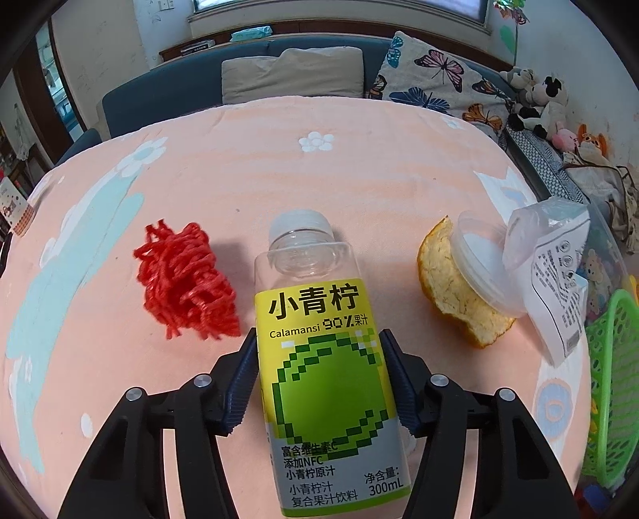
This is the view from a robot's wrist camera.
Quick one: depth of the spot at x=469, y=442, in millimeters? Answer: The camera is 102 mm from the spot at x=469, y=442.
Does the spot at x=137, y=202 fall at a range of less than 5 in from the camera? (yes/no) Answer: no
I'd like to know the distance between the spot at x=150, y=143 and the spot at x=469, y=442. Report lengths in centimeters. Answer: 50.0 cm
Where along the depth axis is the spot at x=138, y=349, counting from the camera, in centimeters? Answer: It's 13.2 cm away.
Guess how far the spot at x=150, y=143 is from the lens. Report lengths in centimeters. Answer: Looks like 27.7 cm.
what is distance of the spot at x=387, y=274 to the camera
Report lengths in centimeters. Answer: Somewhere near 16.0 cm.
